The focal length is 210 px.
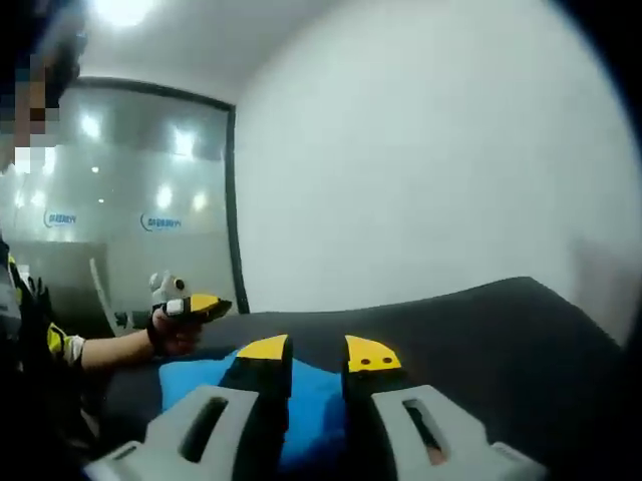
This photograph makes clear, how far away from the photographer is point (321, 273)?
0.789 meters

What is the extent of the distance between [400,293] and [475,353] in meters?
0.443

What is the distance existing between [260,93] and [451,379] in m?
1.564

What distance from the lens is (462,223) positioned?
472 mm

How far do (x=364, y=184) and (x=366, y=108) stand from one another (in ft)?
0.972

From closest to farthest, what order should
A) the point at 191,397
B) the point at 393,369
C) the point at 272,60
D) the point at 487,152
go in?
the point at 191,397, the point at 393,369, the point at 487,152, the point at 272,60

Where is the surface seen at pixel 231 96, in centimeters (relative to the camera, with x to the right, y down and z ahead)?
(-71.4, -114.8, 131.1)

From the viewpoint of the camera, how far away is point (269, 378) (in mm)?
64

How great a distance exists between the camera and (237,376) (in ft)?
0.206

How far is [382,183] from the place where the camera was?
628mm

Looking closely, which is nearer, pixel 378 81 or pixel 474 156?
pixel 474 156

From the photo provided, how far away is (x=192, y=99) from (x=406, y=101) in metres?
1.481

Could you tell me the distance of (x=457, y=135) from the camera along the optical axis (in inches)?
17.97

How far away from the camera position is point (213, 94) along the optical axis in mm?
1213

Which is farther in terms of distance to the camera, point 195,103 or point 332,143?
point 195,103

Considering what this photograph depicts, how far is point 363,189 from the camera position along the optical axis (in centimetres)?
67.4

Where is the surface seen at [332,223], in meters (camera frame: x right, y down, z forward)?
(0.045, -0.055, 0.757)
